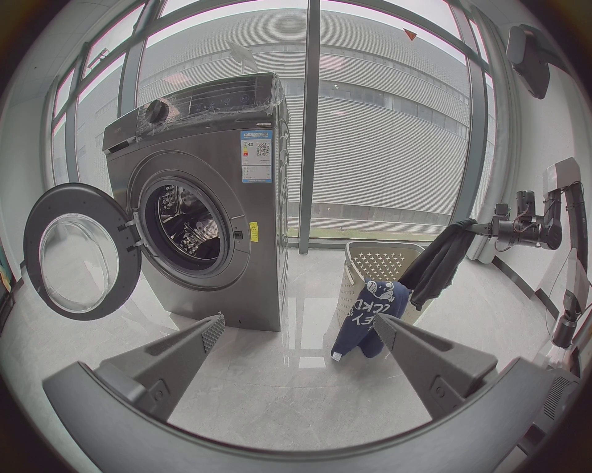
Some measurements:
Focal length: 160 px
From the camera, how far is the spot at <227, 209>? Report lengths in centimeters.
37.1 cm.

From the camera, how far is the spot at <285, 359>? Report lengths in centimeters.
51.3 cm.

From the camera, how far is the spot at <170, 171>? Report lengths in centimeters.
32.7 cm.

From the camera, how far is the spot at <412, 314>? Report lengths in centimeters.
49.3 cm.

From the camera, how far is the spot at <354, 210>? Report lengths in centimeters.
118.9 cm.

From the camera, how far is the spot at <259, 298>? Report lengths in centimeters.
50.3 cm.

